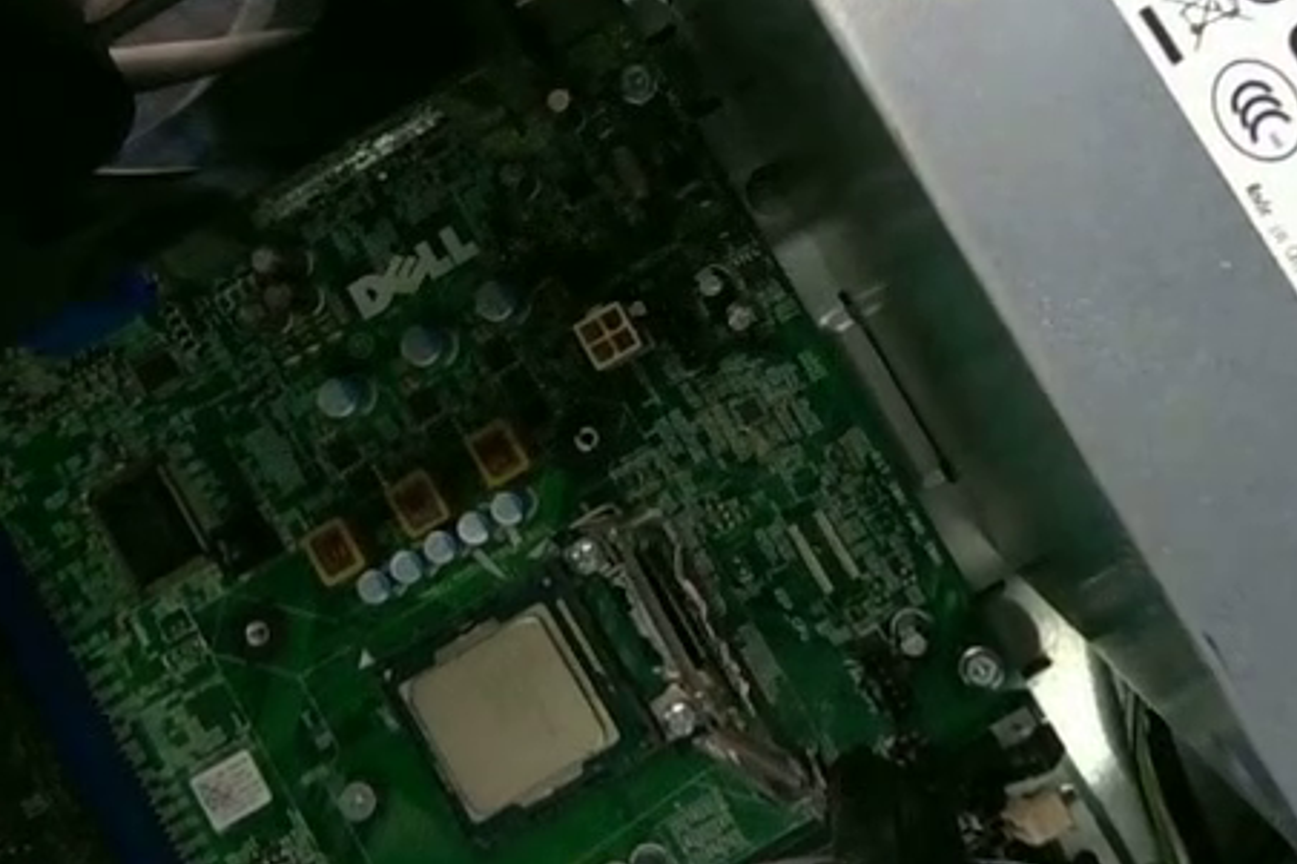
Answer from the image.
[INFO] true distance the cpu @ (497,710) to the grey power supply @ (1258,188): 182mm
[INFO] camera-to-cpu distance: 216mm
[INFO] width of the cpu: 33mm
